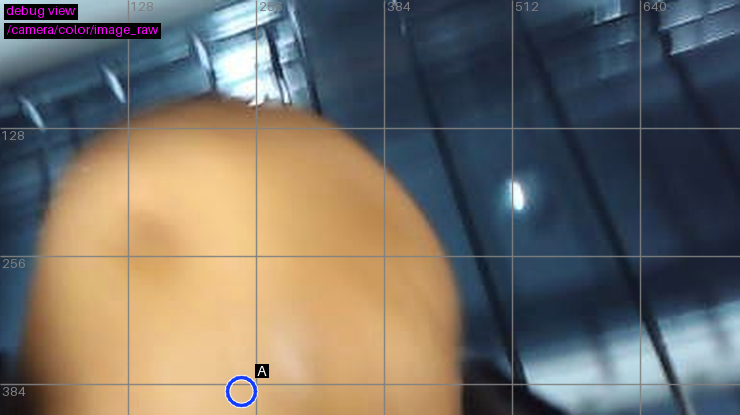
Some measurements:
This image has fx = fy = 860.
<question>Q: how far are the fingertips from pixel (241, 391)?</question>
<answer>My estimate: 4.1 cm.</answer>
